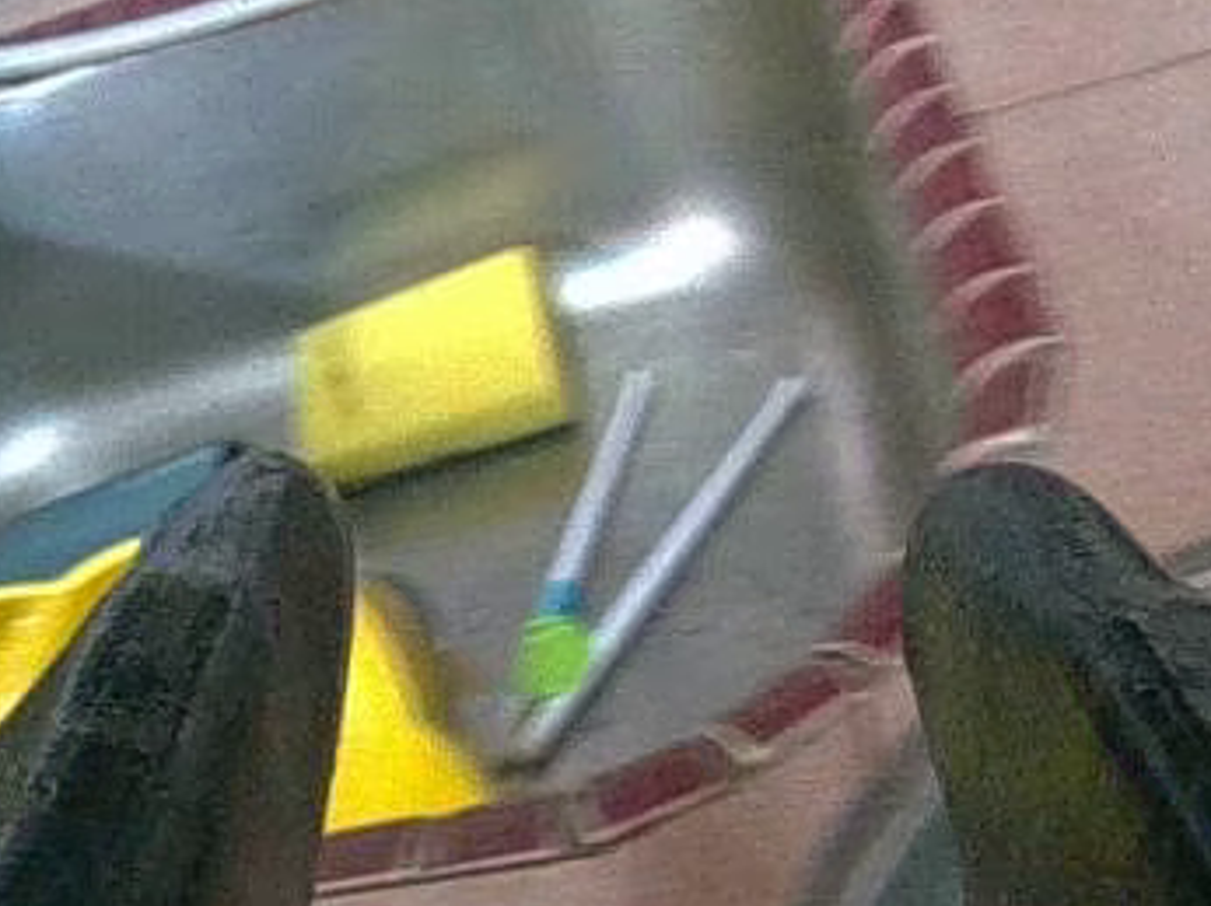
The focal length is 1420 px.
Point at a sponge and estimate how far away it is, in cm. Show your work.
Position in the image: (446, 365)
Endpoints: (297, 404), (553, 332)
Apparent size = sqrt((553 - 297)**2 + (404 - 332)**2) = 266 px
True size ~ 9.4 cm
Depth = focal length * true size / apparent size = 1420 * 9.4 / 266 = 50.2 cm
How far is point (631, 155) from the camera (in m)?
0.465
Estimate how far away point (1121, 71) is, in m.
0.251
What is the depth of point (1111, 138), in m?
0.239
